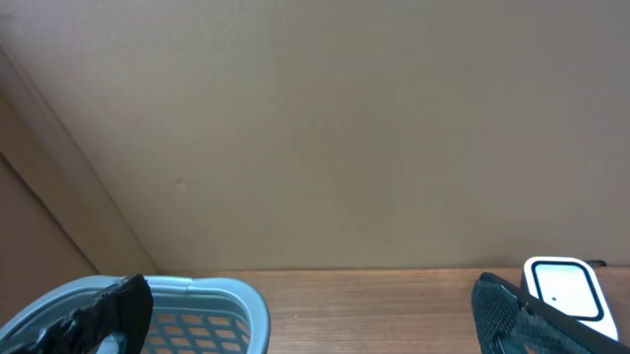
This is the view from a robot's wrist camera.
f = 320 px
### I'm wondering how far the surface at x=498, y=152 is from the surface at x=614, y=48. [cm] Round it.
About 17 cm

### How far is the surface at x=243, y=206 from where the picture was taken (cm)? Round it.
About 62 cm

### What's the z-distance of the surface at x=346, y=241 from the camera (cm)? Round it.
About 63 cm

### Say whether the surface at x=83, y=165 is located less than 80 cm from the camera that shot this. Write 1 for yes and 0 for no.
1

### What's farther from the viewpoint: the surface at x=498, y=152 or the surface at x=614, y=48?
The surface at x=498, y=152

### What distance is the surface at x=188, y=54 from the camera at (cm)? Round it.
About 46 cm

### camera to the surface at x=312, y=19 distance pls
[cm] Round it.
About 41 cm

